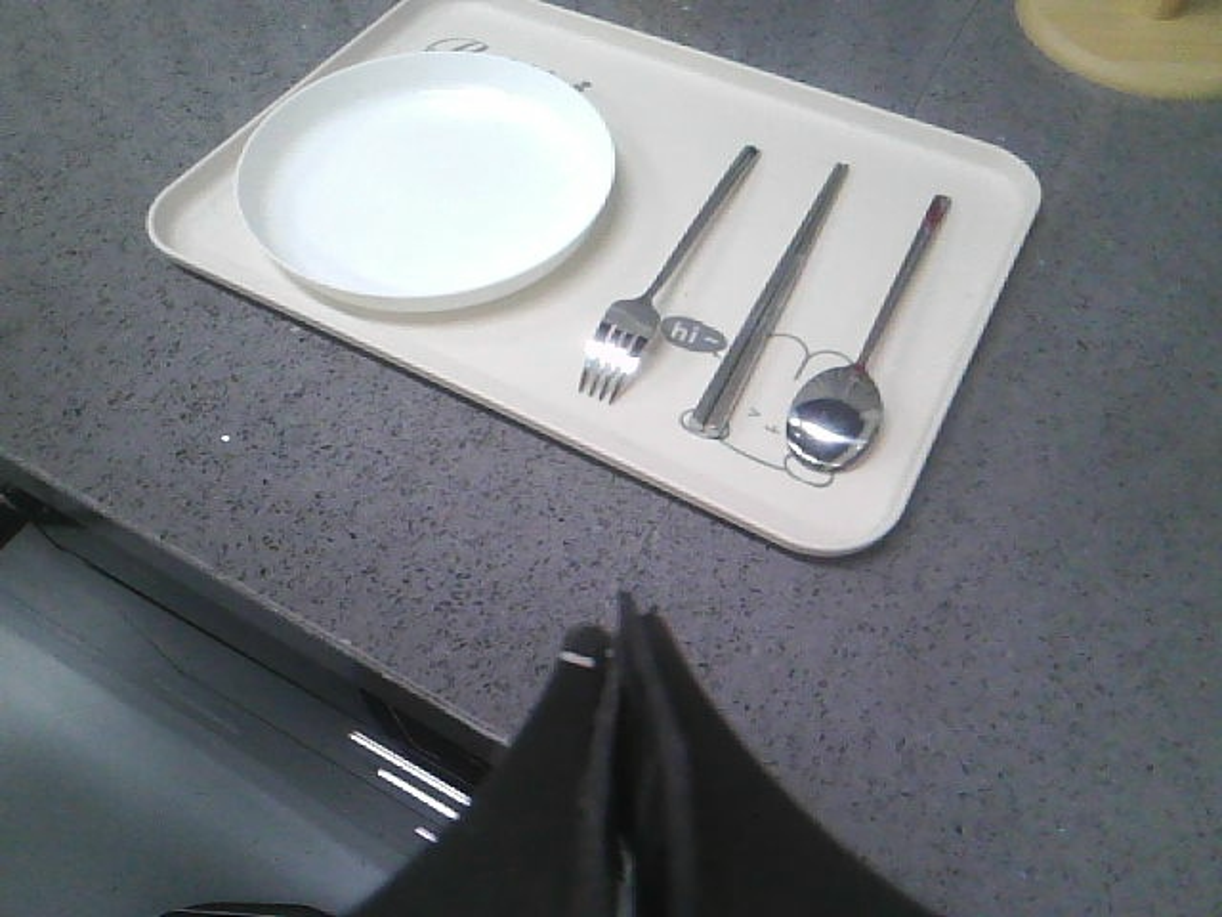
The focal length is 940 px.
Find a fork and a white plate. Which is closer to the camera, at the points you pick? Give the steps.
Fork: pixel (625, 329), depth ≈ 40.9 cm
White plate: pixel (417, 182), depth ≈ 47.9 cm
Compare the depths: 40.9 < 47.9
Answer: fork
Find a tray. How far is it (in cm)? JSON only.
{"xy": [680, 109], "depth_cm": 51.8}
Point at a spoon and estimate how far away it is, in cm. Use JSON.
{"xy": [833, 421], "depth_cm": 38.9}
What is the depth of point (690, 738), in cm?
8.5
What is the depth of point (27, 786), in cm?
109.8
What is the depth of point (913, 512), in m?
0.373
